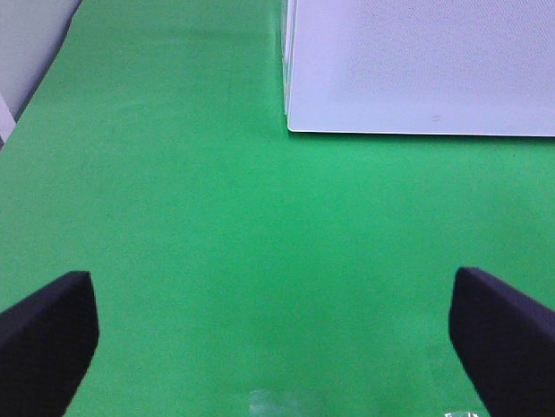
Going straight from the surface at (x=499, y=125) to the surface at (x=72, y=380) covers 55 cm.
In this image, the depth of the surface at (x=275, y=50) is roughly 70 cm.
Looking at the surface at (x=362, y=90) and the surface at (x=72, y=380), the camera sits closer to the surface at (x=72, y=380).
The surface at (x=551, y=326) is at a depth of 9 cm.
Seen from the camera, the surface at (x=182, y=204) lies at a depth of 48 cm.
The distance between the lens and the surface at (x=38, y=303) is 10 cm.
